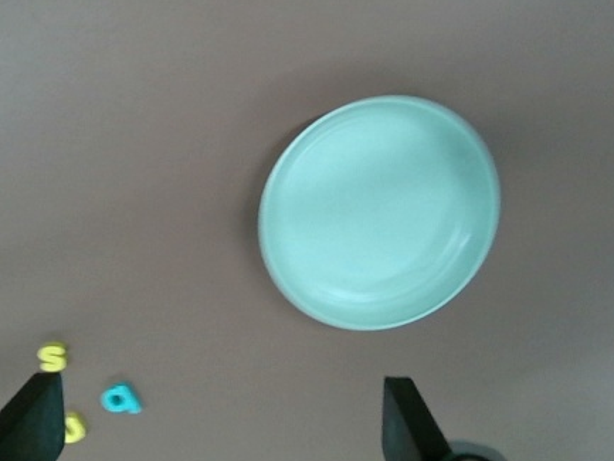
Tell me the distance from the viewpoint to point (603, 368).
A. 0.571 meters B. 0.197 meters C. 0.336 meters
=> A
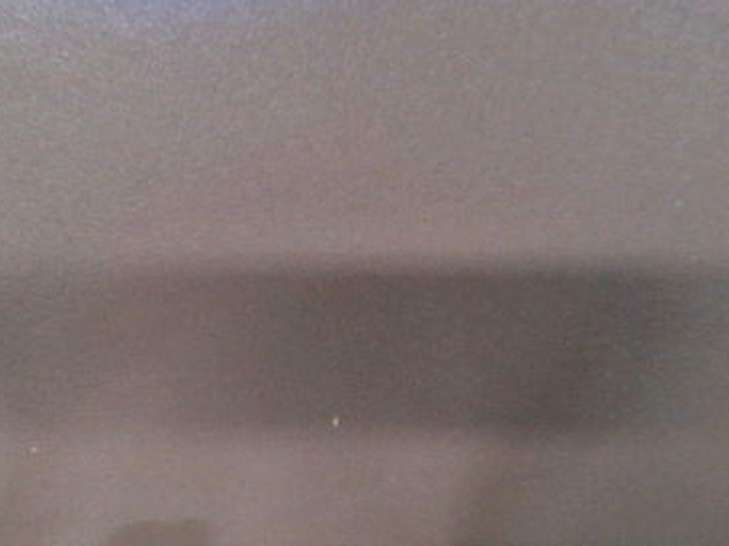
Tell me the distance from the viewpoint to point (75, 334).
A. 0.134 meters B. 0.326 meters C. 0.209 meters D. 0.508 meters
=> A
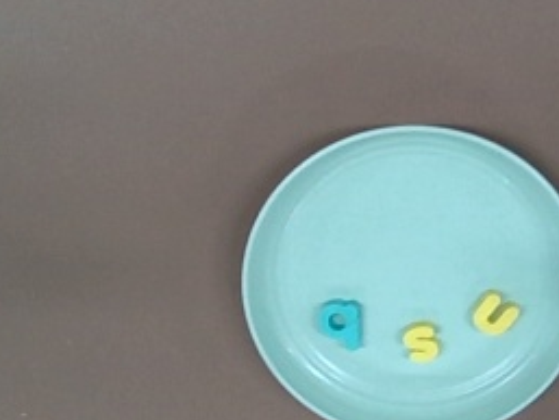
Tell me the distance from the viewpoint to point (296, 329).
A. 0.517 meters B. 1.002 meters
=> A
